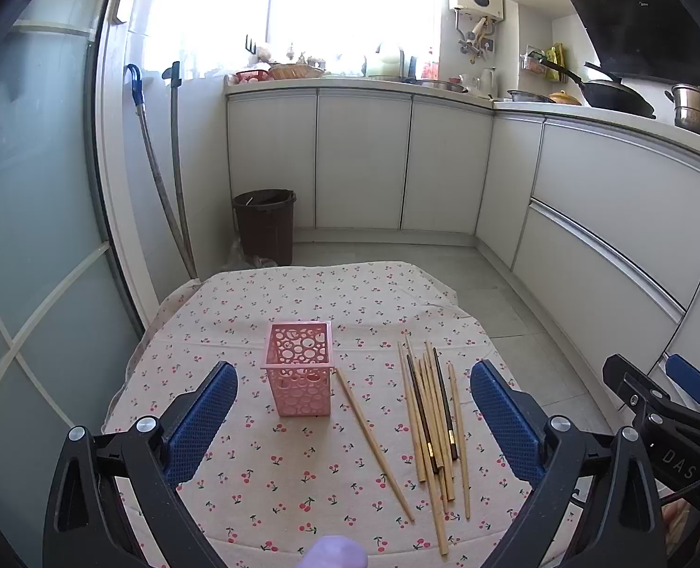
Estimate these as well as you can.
Quick check: how far is the upright pink holder at column 299, row 369 from the desk at column 308, row 297?
1. 27.5 cm
2. 12.9 cm
3. 58.8 cm
1. 27.5 cm
Give me the depth of the desk at column 308, row 297.
1. 55.3 cm
2. 32.3 cm
3. 94.7 cm
1. 55.3 cm
Need to know the nearer one: the upright pink holder at column 299, row 369 or the spot at pixel column 361, row 158.
1. the upright pink holder at column 299, row 369
2. the spot at pixel column 361, row 158
1. the upright pink holder at column 299, row 369
What's the camera's distance to the spot at pixel column 370, row 235?
1. 138.1 cm
2. 239.4 cm
3. 79.7 cm
4. 415.0 cm
1. 138.1 cm
Could you tell me how far apart the spot at pixel column 429, row 191 and the spot at pixel column 379, row 271 really are?
1. 163.2 cm
2. 79.6 cm
2. 79.6 cm
